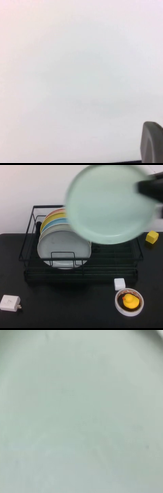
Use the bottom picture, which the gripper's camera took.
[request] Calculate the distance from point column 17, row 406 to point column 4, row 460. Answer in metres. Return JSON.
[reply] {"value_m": 0.029}
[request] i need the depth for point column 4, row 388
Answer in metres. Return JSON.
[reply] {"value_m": 0.223}
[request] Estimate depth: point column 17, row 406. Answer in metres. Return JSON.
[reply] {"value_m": 0.217}
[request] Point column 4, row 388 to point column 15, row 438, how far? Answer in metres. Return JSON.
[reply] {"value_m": 0.025}
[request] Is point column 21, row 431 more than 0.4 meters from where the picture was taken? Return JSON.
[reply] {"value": false}
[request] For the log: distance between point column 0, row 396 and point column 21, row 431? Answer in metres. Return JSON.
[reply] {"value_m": 0.023}
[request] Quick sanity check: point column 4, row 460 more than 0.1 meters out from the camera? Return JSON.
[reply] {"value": true}
